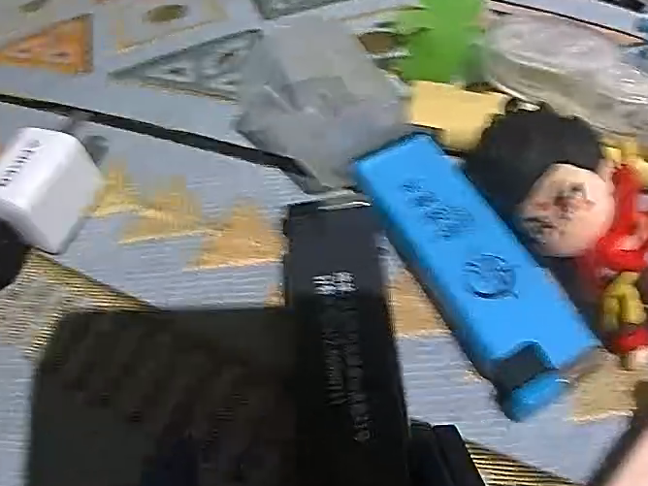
Prompt: To get the white charger cube at (x=44, y=184) centred in the shot as soon as possible, should the camera turn right or left?
Response: left

Prompt: Pushing the green toy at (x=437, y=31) from its right side in the image, would it travel toward the edge or the middle of the photo?
Response: the middle

Prompt: If the white charger cube at (x=44, y=184) is towed to the right on screen, is it being pulled toward the green toy?
Response: yes

Prompt: If something struck the blue lighter on its right as seen in the photo, would the blue lighter move toward the edge or the middle of the frame?
Response: the middle

Prompt: Suppose the blue lighter gets nudged to the left in the picture; would it end up more centred?
Response: yes

